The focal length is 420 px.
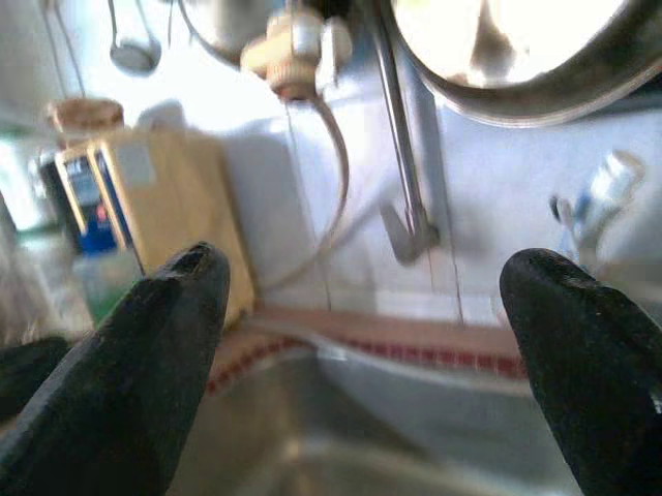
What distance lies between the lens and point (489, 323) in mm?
473

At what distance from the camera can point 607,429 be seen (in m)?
0.07

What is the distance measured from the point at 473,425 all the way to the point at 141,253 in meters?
0.41

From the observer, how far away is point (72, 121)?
577 millimetres

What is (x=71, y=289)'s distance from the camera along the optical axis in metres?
0.69

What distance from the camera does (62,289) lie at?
689mm

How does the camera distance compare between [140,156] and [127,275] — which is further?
[140,156]

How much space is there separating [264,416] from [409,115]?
398 mm

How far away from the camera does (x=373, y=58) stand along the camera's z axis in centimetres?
45.1

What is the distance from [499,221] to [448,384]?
17.5cm

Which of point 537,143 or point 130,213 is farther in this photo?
point 130,213

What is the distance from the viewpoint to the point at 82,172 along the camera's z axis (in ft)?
1.66

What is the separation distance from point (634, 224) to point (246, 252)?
0.49m

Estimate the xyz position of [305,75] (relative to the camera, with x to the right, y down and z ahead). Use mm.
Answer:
(-17, -110, 275)

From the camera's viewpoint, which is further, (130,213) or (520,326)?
(130,213)

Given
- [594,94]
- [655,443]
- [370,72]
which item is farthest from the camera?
[370,72]

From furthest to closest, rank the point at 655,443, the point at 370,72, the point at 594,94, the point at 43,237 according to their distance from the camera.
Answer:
the point at 43,237 > the point at 370,72 > the point at 594,94 > the point at 655,443

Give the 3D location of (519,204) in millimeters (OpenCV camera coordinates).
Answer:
(189, -38, 416)

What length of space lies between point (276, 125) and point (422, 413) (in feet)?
1.31

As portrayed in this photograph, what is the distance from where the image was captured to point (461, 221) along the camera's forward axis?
45.5 cm

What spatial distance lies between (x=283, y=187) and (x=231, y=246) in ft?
0.38

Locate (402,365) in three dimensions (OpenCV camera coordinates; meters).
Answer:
(0.076, 0.131, 0.444)

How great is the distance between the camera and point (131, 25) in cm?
65.0
